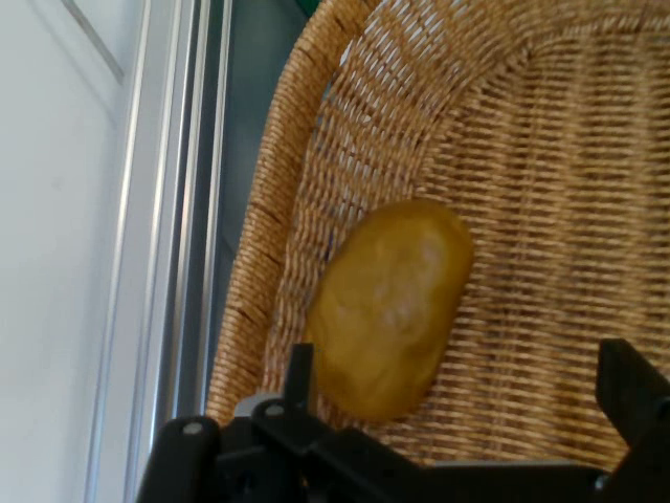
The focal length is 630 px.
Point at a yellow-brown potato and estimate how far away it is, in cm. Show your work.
Position in the image: (382, 309)
Edges: (349, 412), (419, 201)
Apparent size = √((419 − 349)² + (412 − 201)²) = 222 px
Physical size ≈ 8.9 cm
Distance from the camera = focal length × physical size / apparent size = 630 × 8.9 / 222 = 25.3 cm
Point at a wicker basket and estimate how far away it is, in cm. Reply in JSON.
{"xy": [517, 112], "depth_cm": 29.8}
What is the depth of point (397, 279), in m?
0.244
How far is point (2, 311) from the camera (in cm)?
39.1
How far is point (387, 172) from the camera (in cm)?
30.8
